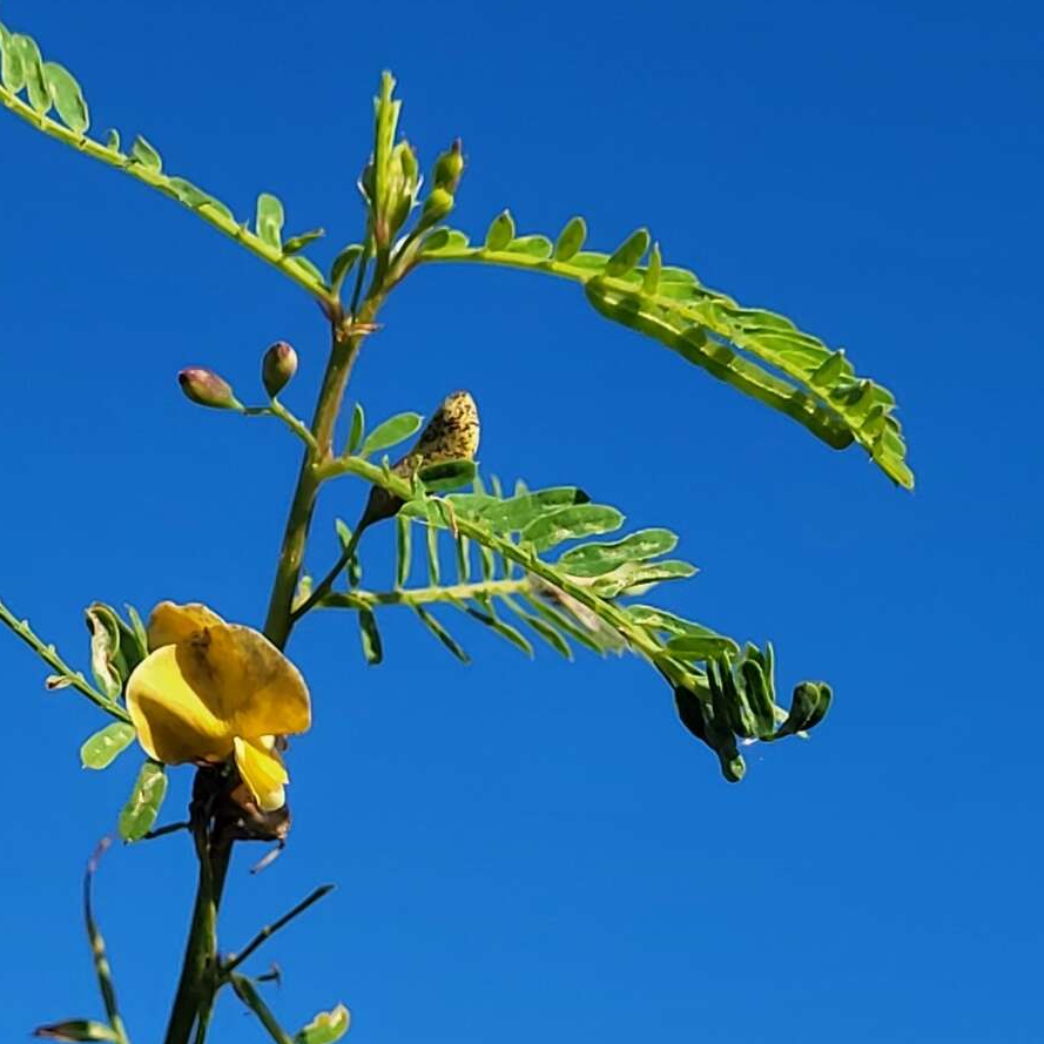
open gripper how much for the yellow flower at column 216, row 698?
Approximately 0.7 in

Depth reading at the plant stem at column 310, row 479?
Approximately 12.1 in

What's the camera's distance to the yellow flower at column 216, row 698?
Approximately 11.8 in

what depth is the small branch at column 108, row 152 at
Approximately 12.9 in

